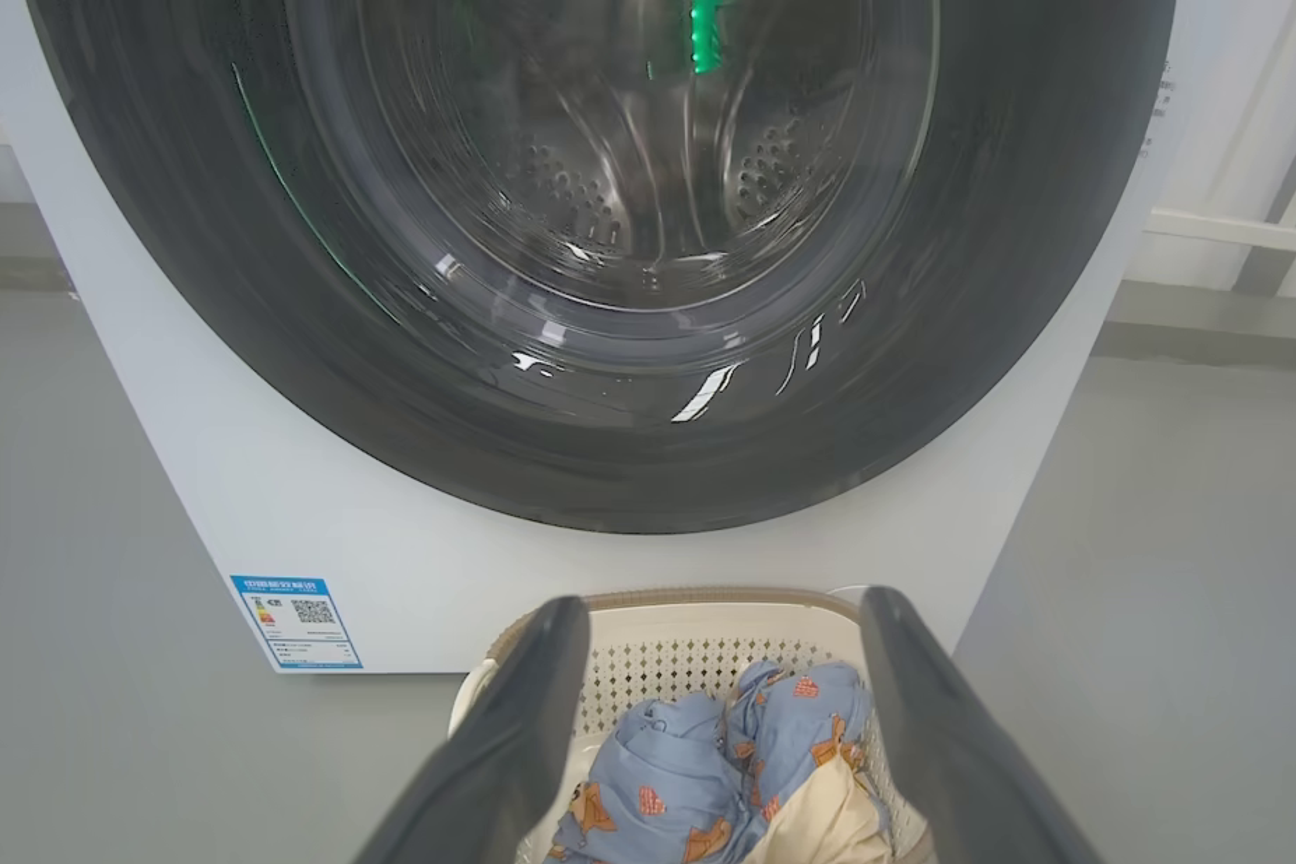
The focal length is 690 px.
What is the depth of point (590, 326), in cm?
41.4
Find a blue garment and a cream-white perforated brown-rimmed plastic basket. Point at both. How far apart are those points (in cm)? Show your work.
Blue garment: pixel (661, 826), depth ≈ 44.0 cm
Cream-white perforated brown-rimmed plastic basket: pixel (673, 638), depth ≈ 52.6 cm
Difference across the image ≈ 10.2 cm
Depth difference = 52.6 − 44.0 = 8.6 cm
Distance = √(difference across the image² + depth difference²) = √(10.2² + 8.6²) = 13.3 cm
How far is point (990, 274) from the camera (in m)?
0.349
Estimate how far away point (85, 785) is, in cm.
47.8
